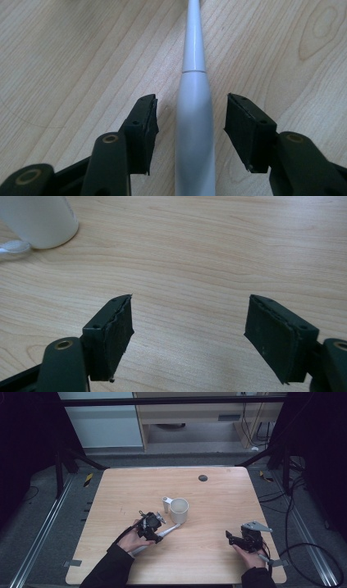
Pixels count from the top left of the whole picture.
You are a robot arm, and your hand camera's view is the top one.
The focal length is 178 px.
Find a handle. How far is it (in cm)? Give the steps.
Position in the image: (194, 134)
Edge pixels: (178, 97), (210, 97)
Apparent size = 210 - 178 = 32 px
Actual size: about 2.0 cm
Depth = focal length * actual size / apparent size = 178 * 2.0 / 32 = 11.1 cm
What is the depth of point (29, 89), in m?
0.13
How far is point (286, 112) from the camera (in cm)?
12.4
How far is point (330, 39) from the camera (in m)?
0.12
